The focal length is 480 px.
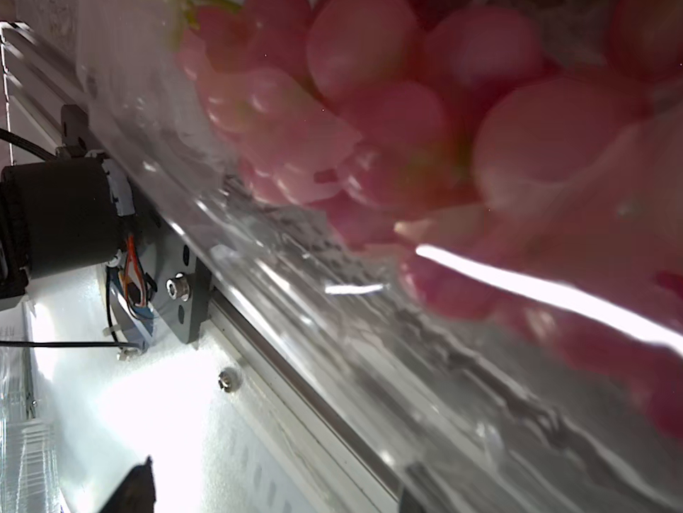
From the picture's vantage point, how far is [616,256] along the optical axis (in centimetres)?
5.9

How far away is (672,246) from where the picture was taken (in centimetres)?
5.9

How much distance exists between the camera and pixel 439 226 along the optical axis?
69mm

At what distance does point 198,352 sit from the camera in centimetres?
26.0

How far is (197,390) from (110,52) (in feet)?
0.650

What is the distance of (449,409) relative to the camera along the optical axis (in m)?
0.156

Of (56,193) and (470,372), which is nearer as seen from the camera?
(470,372)

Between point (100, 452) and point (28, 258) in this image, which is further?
point (100, 452)

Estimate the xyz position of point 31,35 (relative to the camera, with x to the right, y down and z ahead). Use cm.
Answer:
(-27.3, -18.1, 37.0)

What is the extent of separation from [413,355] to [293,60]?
102 millimetres

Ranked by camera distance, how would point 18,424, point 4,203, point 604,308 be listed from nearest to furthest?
point 604,308, point 4,203, point 18,424

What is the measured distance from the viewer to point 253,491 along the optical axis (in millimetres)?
250

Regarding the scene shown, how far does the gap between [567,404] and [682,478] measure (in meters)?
0.024

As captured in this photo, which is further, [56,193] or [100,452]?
[100,452]

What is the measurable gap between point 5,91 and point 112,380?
0.331 m

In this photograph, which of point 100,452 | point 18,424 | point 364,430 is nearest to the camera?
point 364,430

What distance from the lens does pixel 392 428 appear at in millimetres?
175

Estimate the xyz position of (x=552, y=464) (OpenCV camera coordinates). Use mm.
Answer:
(53, 50, 138)

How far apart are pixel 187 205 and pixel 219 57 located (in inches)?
5.97

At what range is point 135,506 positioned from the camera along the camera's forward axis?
0.083 metres

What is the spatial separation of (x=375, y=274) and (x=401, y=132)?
3.82 inches

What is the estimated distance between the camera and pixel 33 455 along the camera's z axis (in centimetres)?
54.9

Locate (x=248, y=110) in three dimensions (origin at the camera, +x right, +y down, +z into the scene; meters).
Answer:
(-0.019, -0.028, 0.095)
